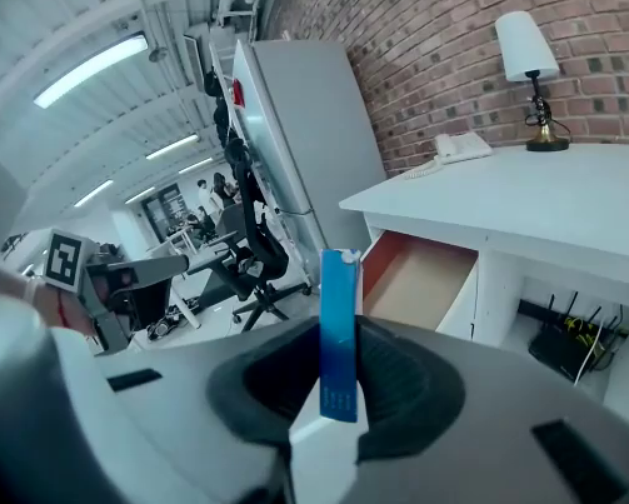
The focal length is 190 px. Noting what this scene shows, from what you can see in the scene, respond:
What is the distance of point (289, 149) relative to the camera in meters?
0.724

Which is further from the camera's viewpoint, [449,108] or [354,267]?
[449,108]

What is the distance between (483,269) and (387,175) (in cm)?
92.7

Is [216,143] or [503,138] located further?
[216,143]

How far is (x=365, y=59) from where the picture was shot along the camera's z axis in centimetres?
65.6

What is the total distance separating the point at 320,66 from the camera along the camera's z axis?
65.1cm

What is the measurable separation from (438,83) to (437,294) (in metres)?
0.788

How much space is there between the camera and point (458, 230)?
0.260 meters

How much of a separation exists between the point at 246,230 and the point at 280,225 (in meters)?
0.367

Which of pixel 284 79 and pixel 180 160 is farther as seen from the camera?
pixel 180 160

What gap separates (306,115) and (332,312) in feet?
2.846

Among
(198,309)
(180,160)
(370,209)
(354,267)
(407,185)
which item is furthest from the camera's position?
(180,160)

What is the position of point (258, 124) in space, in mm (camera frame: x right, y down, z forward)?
(-281, -589, 765)

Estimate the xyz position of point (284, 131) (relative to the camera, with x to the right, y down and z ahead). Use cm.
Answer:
(-13.6, -49.3, 69.4)

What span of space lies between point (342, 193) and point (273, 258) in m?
0.519

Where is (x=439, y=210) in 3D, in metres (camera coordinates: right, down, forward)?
(0.183, -0.058, 0.238)

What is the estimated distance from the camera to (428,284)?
42.5cm

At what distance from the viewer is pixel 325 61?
64.9 centimetres

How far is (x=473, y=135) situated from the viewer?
0.438m

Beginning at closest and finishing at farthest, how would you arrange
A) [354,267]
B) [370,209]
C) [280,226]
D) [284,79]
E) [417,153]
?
[354,267]
[370,209]
[284,79]
[417,153]
[280,226]

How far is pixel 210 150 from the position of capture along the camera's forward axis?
3.929 meters

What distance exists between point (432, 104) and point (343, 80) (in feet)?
1.497

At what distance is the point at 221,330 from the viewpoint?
55.76 inches
